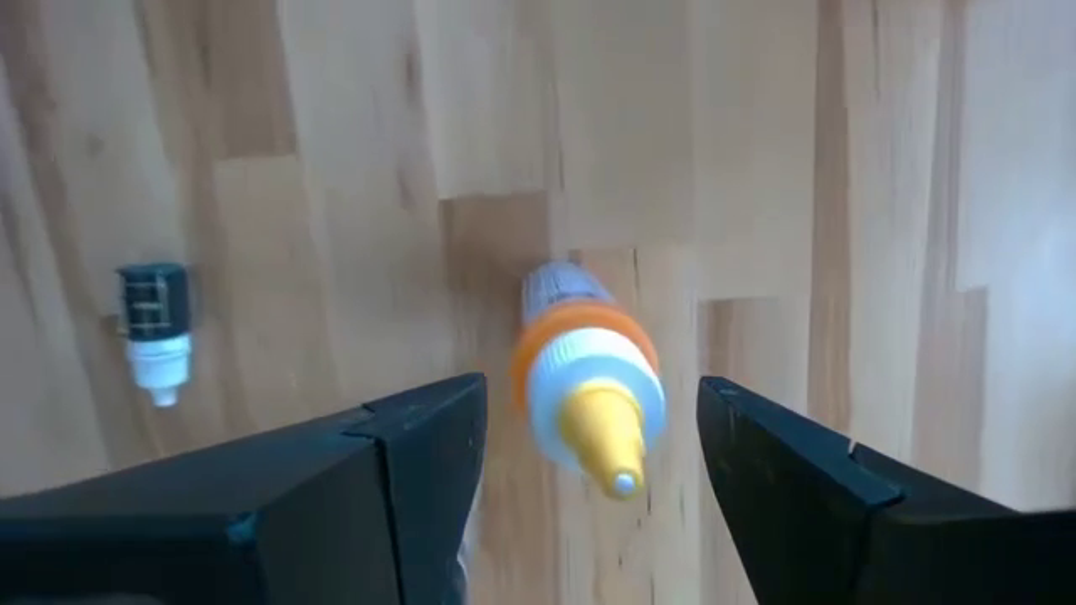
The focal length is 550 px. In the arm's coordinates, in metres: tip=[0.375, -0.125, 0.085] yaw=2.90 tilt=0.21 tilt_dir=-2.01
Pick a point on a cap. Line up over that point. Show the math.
Cap: at (599, 420)
Going straight down, the gripper lands at: (600, 396)
Error right in the image ~ -0.002 m
Error up in the image ~ 0.000 m
Image right, in the arm's axes = (cos(yaw), sin(yaw)) = (cos(2.90), sin(2.90)) = (-0.971, 0.239)
Image up, in the arm's axes = (-sin(yaw), cos(yaw)) = (-0.239, -0.971)
Move = error right * image right + error up * image up = -0.002 * (-0.971, 0.239) + 0.000 * (-0.239, -0.971) = (0.002, 0.000) m
Target = tip + move = (0.375, -0.125) + (0.002, 0.000) = (0.377, -0.125) m
Distance to move = sqrt(0.002**2 + 0.000**2) = 0.002 m
Lined up before moving (within 0.02 m)? 0.002 < 0.02, so yes
